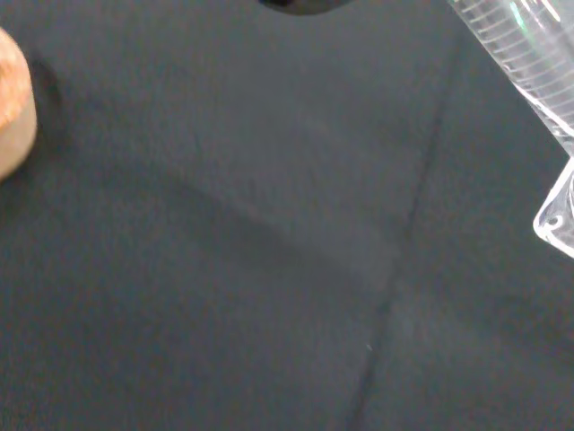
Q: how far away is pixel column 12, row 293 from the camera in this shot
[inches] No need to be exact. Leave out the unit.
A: 9
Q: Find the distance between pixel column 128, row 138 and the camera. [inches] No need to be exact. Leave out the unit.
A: 11
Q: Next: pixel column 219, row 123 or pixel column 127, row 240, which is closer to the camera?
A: pixel column 127, row 240
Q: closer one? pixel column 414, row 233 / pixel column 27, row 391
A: pixel column 27, row 391
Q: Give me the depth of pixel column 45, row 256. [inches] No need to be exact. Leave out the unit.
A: 10
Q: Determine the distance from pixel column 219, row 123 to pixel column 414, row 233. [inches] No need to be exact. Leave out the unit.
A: 5
